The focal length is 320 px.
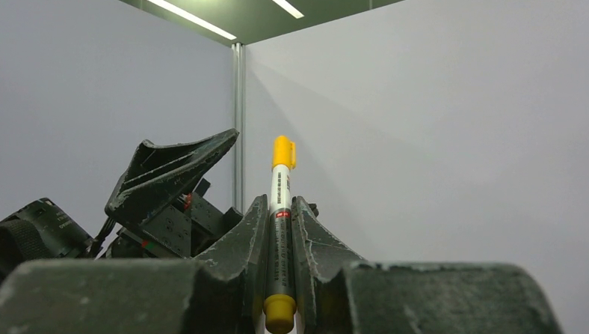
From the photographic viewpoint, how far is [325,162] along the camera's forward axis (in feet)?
2.740

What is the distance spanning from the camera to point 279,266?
10.6cm

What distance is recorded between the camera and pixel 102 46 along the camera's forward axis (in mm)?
676

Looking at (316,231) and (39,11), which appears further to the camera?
(39,11)

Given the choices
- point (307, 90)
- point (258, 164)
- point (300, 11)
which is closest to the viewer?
point (307, 90)

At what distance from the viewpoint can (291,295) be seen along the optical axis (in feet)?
0.324

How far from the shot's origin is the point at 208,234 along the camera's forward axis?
0.860 feet

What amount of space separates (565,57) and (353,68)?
15.53 inches

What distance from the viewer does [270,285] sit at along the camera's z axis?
0.100 meters

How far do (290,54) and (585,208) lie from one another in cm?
71.4

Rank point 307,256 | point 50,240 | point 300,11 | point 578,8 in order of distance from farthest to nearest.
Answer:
1. point 300,11
2. point 578,8
3. point 50,240
4. point 307,256

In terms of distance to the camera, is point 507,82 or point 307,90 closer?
point 507,82

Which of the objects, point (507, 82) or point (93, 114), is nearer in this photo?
point (507, 82)

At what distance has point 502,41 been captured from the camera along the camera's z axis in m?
0.621

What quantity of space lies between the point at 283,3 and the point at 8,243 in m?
2.429

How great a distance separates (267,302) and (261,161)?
2.831 ft

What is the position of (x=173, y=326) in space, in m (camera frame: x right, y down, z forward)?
(-0.012, 0.016, 0.032)

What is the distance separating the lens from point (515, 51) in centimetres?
61.0

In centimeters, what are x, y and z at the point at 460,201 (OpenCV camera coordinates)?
(33.7, 7.1, 66.8)

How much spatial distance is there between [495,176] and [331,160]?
35.5cm

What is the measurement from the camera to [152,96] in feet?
2.532

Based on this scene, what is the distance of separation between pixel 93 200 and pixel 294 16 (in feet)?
6.736

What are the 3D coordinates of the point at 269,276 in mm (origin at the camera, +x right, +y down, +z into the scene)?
(-8, 35, 104)
